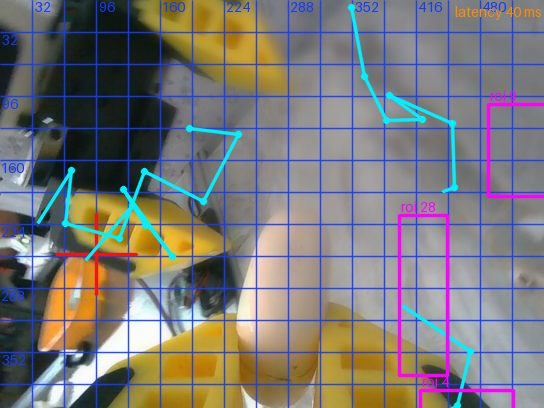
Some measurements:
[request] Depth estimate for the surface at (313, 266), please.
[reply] 8.5 cm
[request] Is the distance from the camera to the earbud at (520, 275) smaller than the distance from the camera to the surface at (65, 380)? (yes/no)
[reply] yes
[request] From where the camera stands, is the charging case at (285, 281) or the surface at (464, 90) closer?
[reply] the charging case at (285, 281)
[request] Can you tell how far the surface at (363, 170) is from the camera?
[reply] 41.3 cm
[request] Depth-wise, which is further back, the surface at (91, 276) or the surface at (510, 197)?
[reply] the surface at (91, 276)
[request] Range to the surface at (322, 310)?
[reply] 8.2 cm
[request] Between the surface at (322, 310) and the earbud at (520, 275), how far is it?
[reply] 25.2 cm
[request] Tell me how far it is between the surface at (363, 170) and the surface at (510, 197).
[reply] 16.2 cm
